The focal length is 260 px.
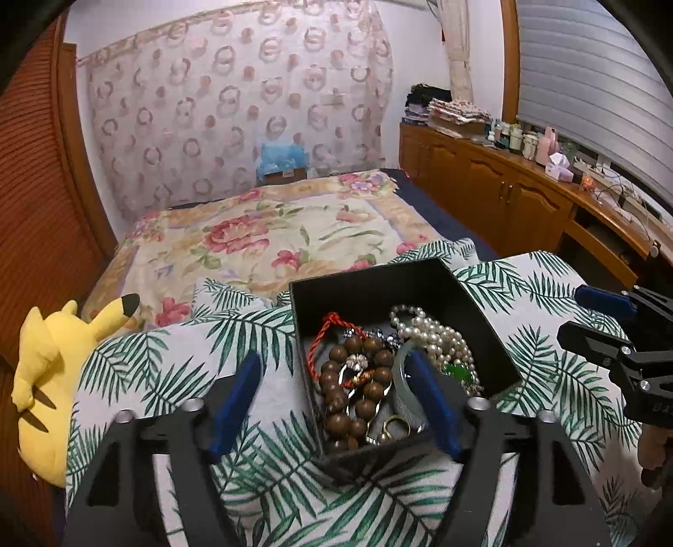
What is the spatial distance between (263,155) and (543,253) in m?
1.86

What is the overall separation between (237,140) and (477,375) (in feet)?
6.40

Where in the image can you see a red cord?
(329, 322)

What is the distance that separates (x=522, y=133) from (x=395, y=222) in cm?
121.7

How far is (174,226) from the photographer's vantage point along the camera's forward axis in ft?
3.28

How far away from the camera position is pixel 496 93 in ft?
3.82

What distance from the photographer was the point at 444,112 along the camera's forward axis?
1.28 meters

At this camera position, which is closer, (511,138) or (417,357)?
(417,357)

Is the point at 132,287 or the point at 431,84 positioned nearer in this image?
the point at 132,287

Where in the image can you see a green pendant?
[459,372]

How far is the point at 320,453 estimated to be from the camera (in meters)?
0.10

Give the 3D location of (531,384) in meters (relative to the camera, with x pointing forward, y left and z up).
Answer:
(0.170, -0.174, -0.088)

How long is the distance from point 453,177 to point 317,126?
1042 mm

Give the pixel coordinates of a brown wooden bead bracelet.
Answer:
(337, 391)

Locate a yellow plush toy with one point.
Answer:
(51, 378)

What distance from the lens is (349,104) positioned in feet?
5.18

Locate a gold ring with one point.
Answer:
[397,426]

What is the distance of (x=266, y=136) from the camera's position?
1.61 m

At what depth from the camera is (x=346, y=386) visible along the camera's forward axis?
16.4 centimetres

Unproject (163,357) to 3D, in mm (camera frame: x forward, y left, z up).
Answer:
(206, 169, -69)

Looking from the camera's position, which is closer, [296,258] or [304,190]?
[296,258]

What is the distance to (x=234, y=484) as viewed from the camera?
13.0 cm

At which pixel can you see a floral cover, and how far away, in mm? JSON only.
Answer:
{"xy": [273, 235], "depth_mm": 900}
